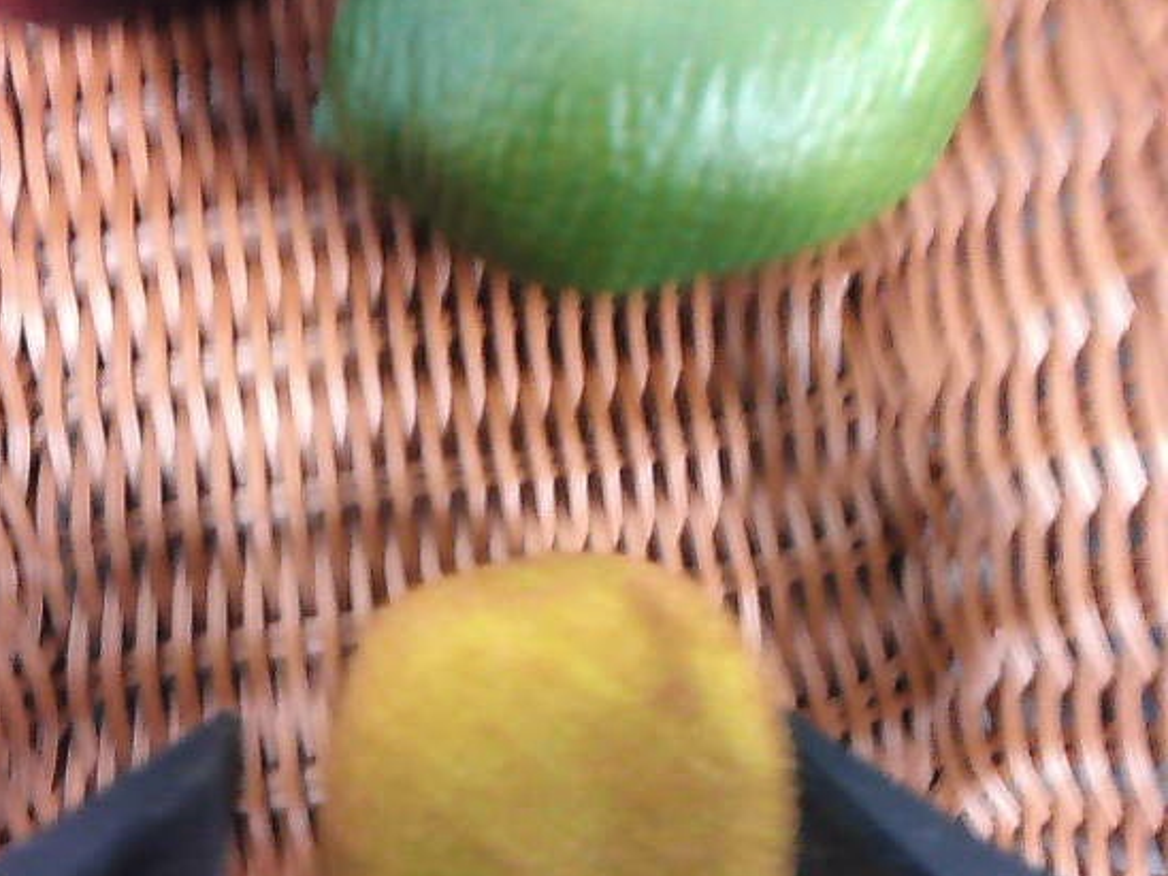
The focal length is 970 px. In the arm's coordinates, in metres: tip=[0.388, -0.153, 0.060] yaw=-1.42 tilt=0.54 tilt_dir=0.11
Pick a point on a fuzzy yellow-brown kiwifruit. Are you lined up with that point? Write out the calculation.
Fuzzy yellow-brown kiwifruit: at (553, 779)
Going straight down, the gripper lands at: (510, 734)
Offset right in the picture: about 0.004 m
Offset up in the picture: about -0.004 m
Picture right, in the arm's axes = (cos(yaw), sin(yaw)) = (cos(-1.42), sin(-1.42)) = (0.150, -0.989)
Picture up, in the arm's axes = (-sin(yaw), cos(yaw)) = (0.989, 0.150)
Move = offset right * picture right + offset up * picture up = 0.004 * (0.150, -0.989) + (-0.004) * (0.989, 0.150) = (-0.003, -0.005) m
New position = tip + move = (0.388, -0.153) + (-0.003, -0.005) = (0.385, -0.158) m
Distance to move = sqrt((-0.003)^2 + (-0.005)^2) = 0.006 m
Lined up (within 0.02 m)? 0.006 < 0.02, so yes
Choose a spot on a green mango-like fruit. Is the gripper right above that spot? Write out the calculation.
Green mango-like fruit: at (657, 120)
Going straight down, the gripper lands at: (510, 734)
Offset right in the picture: about 0.015 m
Offset up in the picture: about 0.067 m
Picture right, in the arm's axes = (cos(yaw), sin(yaw)) = (cos(-1.42), sin(-1.42)) = (0.150, -0.989)
Picture up, in the arm's axes = (-sin(yaw), cos(yaw)) = (0.989, 0.150)
Move = offset right * picture right + offset up * picture up = 0.015 * (0.150, -0.989) + 0.067 * (0.989, 0.150) = (0.069, -0.005) m
New position = tip + move = (0.388, -0.153) + (0.069, -0.005) = (0.457, -0.158) m
Distance to move = sqrt(0.069^2 + (-0.005)^2) = 0.069 m
Lined up (within 0.02 m)? 0.069 >= 0.02, so no
